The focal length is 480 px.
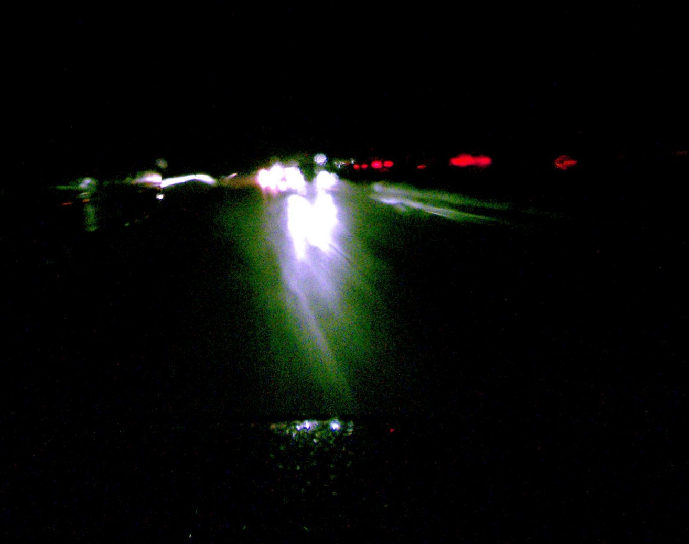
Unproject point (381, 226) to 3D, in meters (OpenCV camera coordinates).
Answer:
(1.03, -1.26, 13.79)

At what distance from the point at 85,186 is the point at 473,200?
1118 cm

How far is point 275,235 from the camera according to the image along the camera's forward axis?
12.0 m

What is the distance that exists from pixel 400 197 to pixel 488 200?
7.64m

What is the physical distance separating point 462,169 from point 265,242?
1343cm

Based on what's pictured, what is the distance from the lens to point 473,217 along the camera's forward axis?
15.2 m

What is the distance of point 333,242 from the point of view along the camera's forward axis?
35.3ft

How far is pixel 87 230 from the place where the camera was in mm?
9057

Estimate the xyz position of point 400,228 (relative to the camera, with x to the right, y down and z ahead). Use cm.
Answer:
(145, -118, 1329)

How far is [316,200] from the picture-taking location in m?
24.4

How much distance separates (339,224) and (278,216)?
10.7 ft

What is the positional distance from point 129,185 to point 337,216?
7096mm

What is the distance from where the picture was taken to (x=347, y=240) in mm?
11169

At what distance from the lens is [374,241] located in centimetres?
1120

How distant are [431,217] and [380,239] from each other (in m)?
4.80

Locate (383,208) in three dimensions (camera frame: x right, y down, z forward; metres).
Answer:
(1.51, -2.45, 19.11)

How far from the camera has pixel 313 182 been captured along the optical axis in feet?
111

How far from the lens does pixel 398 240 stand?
11177 millimetres
